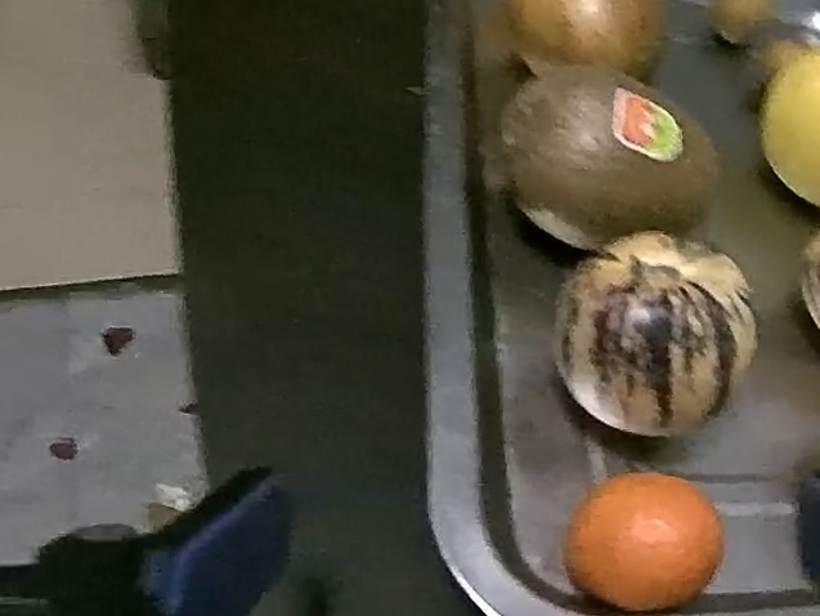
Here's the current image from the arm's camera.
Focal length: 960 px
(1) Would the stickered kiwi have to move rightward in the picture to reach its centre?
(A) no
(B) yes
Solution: A
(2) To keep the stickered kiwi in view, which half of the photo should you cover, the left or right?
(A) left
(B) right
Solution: A
